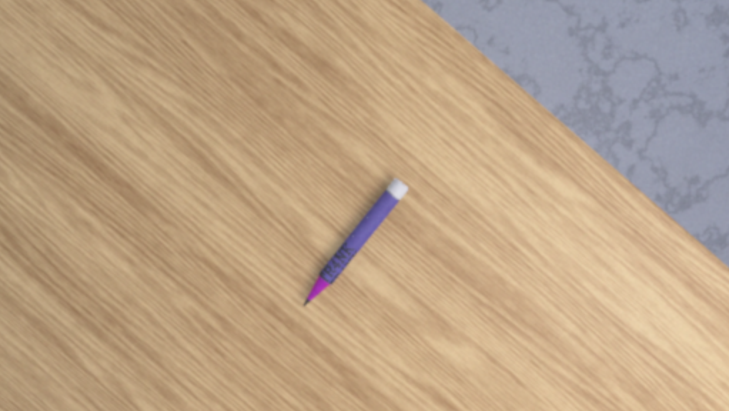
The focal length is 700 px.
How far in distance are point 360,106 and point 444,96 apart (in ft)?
0.162

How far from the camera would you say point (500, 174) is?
409 mm

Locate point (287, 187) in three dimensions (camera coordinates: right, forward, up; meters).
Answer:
(-0.046, 0.416, 0.011)

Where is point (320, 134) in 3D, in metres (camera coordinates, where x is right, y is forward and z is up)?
(-0.026, 0.413, 0.042)

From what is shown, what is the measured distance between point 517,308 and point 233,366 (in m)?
0.176

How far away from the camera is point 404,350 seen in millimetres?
419

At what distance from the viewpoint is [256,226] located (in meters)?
0.419

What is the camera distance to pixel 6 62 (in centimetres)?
42.1

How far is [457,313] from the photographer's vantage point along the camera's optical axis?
16.36 inches

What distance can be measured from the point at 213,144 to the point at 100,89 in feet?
0.247

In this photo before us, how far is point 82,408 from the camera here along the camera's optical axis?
1.422 ft

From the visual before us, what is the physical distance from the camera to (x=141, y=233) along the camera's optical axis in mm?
424

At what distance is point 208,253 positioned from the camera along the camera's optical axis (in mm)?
422

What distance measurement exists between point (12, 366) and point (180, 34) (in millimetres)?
230
